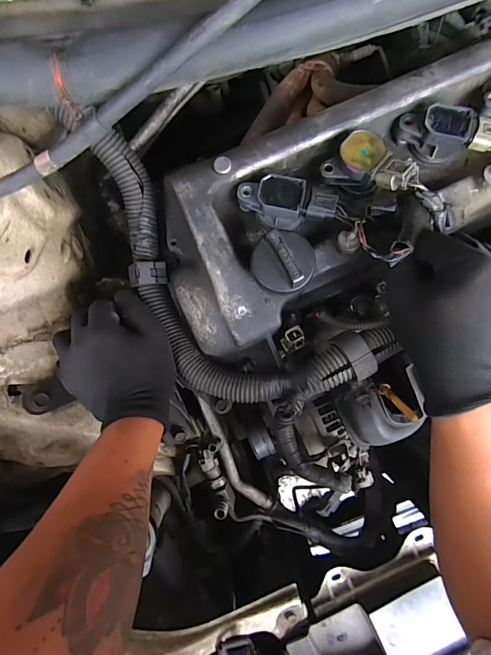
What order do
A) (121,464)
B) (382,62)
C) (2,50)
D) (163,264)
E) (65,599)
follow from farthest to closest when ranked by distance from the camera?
(382,62) → (163,264) → (121,464) → (65,599) → (2,50)

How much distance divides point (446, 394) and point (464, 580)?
0.143 m

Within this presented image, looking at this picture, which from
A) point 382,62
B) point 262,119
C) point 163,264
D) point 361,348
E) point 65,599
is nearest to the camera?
point 65,599

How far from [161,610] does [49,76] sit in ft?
1.465

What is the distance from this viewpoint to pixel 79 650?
178mm

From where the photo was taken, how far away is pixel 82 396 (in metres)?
0.349

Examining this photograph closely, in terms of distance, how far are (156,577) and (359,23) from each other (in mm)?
464

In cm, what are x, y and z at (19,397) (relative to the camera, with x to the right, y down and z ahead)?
(-21.6, 6.7, 35.6)

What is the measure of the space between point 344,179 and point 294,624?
1.556 ft

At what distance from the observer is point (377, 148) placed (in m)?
0.324

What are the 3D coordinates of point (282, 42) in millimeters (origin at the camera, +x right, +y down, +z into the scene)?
(14, -107, 140)

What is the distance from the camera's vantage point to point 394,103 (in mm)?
337

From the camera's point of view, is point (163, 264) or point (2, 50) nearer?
point (2, 50)

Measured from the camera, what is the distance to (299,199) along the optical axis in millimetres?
323

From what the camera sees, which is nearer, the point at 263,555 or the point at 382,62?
the point at 263,555

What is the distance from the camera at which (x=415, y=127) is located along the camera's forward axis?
34.4cm

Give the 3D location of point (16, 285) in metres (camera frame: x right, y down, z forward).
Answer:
(-0.213, -0.039, 0.345)

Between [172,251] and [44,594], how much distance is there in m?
0.291

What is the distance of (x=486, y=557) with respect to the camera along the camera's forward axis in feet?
0.869

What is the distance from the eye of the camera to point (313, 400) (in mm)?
449

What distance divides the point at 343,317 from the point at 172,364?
0.179m

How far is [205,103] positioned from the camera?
666mm

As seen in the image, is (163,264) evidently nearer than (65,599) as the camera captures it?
No
